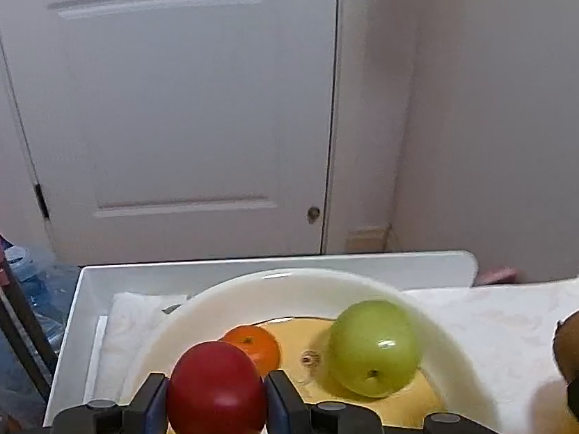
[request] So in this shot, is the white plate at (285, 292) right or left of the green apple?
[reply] left
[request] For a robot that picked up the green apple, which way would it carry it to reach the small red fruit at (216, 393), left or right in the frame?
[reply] left
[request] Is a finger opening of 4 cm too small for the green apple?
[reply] yes
